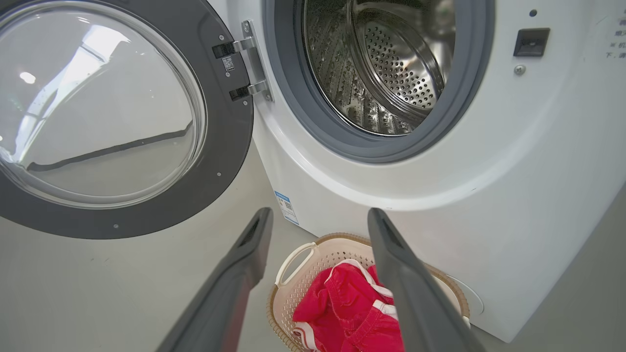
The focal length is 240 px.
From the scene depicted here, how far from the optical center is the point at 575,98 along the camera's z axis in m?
0.185

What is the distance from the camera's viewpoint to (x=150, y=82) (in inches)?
15.07

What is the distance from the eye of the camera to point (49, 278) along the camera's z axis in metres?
0.704

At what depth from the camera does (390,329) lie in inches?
14.89

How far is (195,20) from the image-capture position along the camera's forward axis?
39.0 cm

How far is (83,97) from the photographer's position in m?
0.344

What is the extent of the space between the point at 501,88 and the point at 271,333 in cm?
57.7

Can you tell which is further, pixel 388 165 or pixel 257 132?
pixel 257 132

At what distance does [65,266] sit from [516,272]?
117.5cm

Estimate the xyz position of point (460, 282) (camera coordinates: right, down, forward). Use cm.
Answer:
(24.0, 17.5, 38.4)

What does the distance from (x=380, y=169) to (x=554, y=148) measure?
0.220 meters

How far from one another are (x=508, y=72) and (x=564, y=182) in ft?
0.389

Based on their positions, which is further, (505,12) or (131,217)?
(131,217)

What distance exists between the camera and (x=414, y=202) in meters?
0.374

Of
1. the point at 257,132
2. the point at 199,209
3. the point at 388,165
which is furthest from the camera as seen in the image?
the point at 257,132

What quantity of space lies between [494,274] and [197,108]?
1.783 feet

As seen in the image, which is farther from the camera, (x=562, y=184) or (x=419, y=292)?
(x=562, y=184)

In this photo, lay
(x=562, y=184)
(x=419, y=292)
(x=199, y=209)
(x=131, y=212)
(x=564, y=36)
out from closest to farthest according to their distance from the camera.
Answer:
(x=419, y=292) < (x=564, y=36) < (x=562, y=184) < (x=131, y=212) < (x=199, y=209)

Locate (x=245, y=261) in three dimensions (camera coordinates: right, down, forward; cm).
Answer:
(-2.1, 2.8, 7.6)

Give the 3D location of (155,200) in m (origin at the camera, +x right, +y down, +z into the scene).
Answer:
(-0.304, 0.049, 0.456)

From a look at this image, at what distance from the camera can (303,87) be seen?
48.6 cm

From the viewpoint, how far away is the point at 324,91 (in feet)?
1.705

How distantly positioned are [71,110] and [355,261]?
1.778 ft
